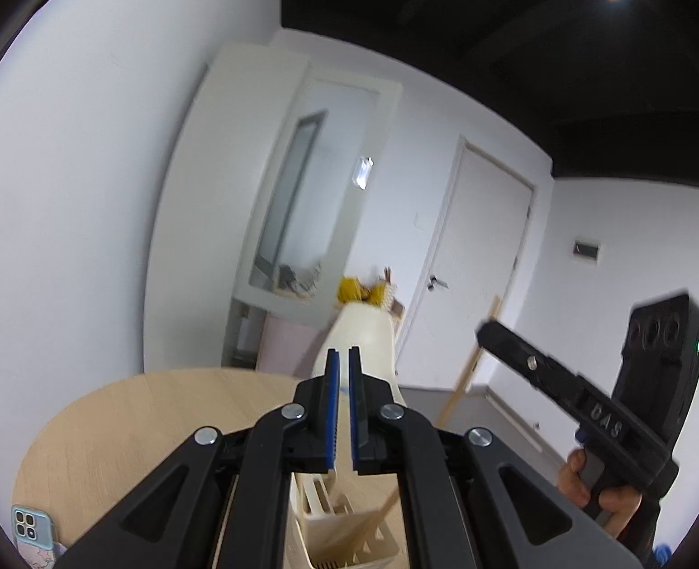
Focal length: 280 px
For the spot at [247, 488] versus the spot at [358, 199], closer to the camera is the spot at [247, 488].
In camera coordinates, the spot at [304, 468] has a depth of 6.7 cm.
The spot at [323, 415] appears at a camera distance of 8.3 cm.
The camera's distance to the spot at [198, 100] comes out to 79.3 cm.
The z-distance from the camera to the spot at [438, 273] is 228.7 cm.
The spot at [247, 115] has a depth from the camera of 85.4 cm.
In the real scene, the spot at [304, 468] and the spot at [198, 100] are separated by 120.8 cm, point to point.
